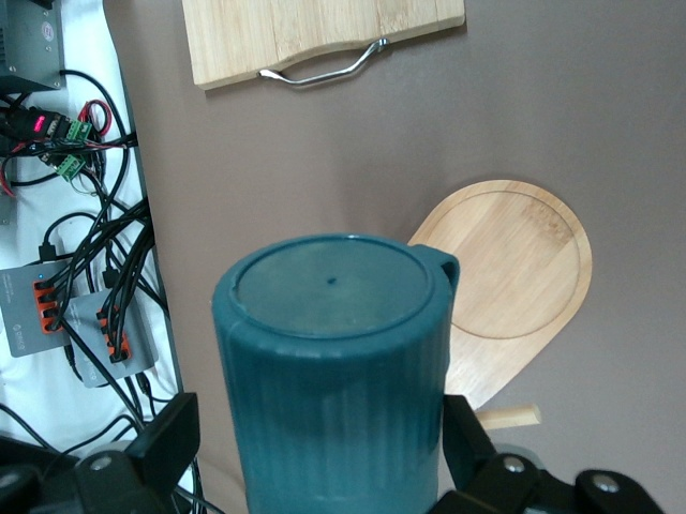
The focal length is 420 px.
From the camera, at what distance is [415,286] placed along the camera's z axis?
0.417 feet

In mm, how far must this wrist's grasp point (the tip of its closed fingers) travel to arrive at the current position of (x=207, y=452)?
339

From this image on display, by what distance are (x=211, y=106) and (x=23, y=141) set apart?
209 millimetres

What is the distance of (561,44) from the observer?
313 millimetres

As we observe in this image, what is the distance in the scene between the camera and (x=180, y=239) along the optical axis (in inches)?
16.46

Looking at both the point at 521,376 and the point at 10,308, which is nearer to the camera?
the point at 521,376

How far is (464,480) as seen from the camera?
12.0 centimetres

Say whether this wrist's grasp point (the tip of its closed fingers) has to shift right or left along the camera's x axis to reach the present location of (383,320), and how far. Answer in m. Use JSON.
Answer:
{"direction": "right", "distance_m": 0.020}

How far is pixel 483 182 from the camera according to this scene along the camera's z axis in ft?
1.080

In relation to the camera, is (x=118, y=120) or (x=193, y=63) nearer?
(x=193, y=63)

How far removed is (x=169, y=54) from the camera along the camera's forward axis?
397 millimetres

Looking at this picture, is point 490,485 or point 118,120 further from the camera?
point 118,120

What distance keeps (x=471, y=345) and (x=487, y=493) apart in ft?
0.862

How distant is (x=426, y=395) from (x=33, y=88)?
521 millimetres

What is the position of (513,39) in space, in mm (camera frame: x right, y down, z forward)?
(130, -173, 320)

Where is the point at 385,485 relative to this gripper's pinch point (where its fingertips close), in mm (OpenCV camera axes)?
(22, 7, -37)

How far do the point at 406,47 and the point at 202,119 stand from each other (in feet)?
0.658

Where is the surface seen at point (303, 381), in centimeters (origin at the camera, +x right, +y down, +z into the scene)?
(-1.1, 3.1, 10.8)

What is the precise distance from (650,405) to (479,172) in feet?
0.749

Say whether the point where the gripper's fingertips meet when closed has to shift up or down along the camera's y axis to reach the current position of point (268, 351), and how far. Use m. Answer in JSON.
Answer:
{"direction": "up", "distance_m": 0.039}

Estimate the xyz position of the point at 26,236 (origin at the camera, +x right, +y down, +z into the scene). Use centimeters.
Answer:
(-37.2, -3.0, 47.8)

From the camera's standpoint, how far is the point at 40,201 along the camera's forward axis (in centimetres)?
46.8

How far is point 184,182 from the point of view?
410mm

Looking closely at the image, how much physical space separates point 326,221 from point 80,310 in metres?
0.267

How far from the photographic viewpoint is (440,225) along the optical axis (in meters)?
0.341

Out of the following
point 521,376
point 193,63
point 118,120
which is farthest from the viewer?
point 118,120

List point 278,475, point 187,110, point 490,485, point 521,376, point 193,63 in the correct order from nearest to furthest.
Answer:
1. point 490,485
2. point 278,475
3. point 521,376
4. point 193,63
5. point 187,110
